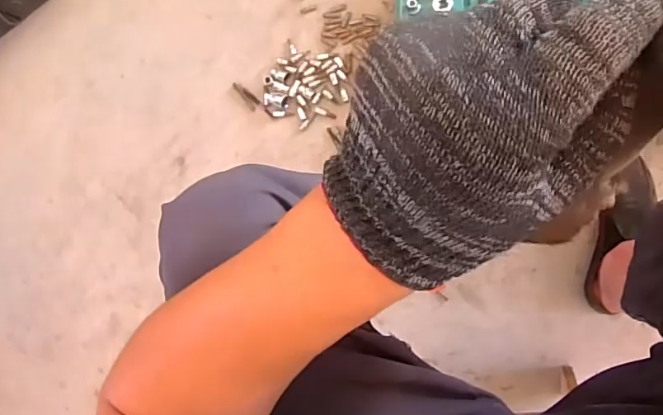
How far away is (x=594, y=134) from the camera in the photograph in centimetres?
15.7

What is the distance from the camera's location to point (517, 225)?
0.531ft

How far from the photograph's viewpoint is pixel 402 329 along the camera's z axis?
2.653ft

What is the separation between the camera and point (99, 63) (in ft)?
3.182

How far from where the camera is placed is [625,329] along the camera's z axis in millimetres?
704

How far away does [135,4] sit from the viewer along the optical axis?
0.946 m

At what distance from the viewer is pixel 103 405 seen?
29.3 centimetres

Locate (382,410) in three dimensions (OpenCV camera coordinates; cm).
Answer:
(3.7, 17.7, 41.6)

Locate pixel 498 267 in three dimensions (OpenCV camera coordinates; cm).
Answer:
(25.6, 9.8, 75.5)

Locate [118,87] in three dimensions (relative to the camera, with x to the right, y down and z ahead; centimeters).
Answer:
(-44.7, -22.4, 95.5)

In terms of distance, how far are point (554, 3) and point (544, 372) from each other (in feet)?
2.360

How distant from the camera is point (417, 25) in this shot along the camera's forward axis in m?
0.172

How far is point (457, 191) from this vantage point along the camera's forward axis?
151 millimetres
